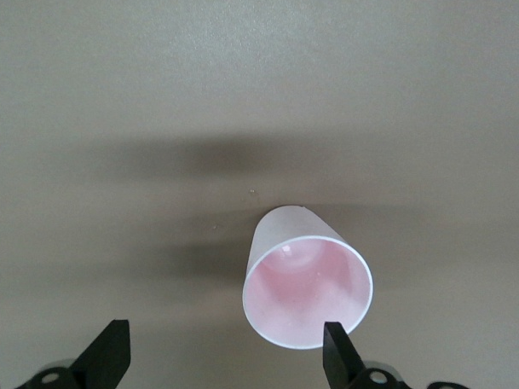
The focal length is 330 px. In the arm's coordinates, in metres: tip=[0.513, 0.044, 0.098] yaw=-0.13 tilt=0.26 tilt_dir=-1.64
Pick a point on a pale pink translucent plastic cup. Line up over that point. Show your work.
Pale pink translucent plastic cup: at (308, 279)
Spot straight below the gripper: (233, 235)
Offset right in the picture ≈ 0.057 m
Offset up in the picture ≈ -0.029 m
Picture right, in the arm's axes = (cos(yaw), sin(yaw)) = (cos(-0.13), sin(-0.13)) = (0.992, -0.130)
Picture up, in the arm's axes = (-sin(yaw), cos(yaw)) = (0.130, 0.992)
Move = offset right × picture right + offset up × picture up = 0.057 × (0.992, -0.130) + (-0.029) × (0.130, 0.992) = (0.053, -0.036) m
New position = tip + move = (0.513, 0.044) + (0.053, -0.036) = (0.566, 0.008) m
Length of the move = √(0.053² + (-0.036)²) = 0.064 m
Lined up to begin with (within 0.02 m)? 0.064 ≥ 0.02, so no
